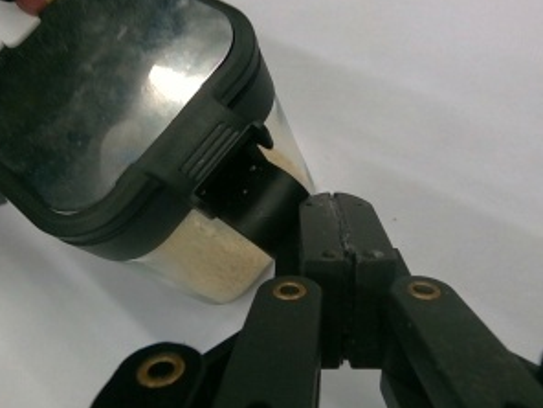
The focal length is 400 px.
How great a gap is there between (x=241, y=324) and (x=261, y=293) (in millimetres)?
98

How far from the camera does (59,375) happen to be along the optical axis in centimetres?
17.9

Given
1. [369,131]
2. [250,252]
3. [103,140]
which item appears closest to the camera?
[103,140]

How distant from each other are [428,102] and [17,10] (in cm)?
32.6

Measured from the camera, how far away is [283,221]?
0.285 ft

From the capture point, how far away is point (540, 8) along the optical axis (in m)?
0.18

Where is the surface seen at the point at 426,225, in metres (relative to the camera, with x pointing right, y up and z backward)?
(0.062, -0.008, -0.154)

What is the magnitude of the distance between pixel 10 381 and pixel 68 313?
3.7 cm

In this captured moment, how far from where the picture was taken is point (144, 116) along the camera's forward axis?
10.0cm

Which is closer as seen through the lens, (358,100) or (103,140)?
(103,140)

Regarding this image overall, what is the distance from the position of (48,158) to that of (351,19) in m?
0.17

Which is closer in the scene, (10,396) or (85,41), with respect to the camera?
(85,41)

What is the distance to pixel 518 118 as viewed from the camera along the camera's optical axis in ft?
0.53

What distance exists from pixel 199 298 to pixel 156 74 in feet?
0.31

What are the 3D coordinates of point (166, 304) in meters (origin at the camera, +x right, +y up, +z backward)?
(-0.045, -0.044, -0.177)

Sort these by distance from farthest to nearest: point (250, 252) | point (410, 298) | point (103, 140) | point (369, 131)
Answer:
point (369, 131)
point (250, 252)
point (103, 140)
point (410, 298)

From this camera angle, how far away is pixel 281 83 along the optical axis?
0.690ft

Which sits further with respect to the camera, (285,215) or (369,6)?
(369,6)

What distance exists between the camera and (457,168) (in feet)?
0.52

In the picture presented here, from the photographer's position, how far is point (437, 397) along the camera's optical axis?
0.05 meters

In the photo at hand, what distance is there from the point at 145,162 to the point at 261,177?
3.0 cm

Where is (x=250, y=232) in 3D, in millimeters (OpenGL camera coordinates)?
(-4, -6, -84)

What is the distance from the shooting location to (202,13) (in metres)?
0.10
